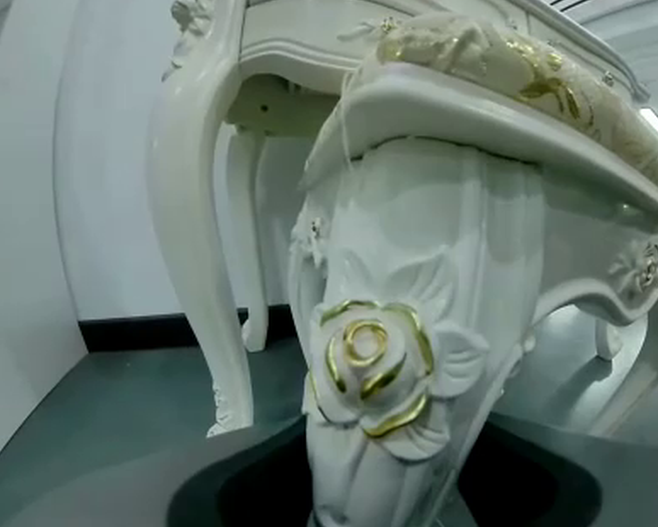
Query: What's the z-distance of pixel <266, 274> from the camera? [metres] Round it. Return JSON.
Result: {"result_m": 0.71}
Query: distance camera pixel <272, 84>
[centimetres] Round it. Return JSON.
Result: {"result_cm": 48}
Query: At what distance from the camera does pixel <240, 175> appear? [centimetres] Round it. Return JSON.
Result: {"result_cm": 56}
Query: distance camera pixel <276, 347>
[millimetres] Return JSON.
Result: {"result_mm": 667}
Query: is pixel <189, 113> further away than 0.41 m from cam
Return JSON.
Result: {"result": false}
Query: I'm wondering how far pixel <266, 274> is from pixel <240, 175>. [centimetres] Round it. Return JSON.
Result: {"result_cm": 27}
